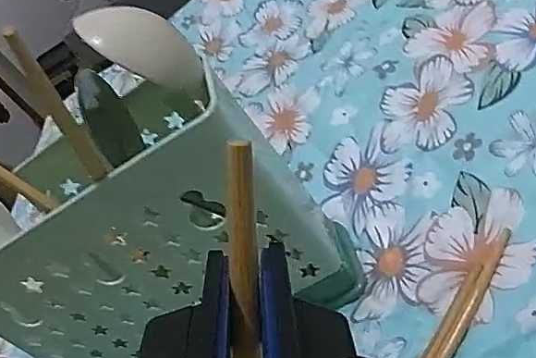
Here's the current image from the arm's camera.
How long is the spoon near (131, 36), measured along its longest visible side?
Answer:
5.5 centimetres.
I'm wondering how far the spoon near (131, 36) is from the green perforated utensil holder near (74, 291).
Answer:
13.1 centimetres.
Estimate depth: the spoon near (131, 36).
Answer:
22.4 centimetres.
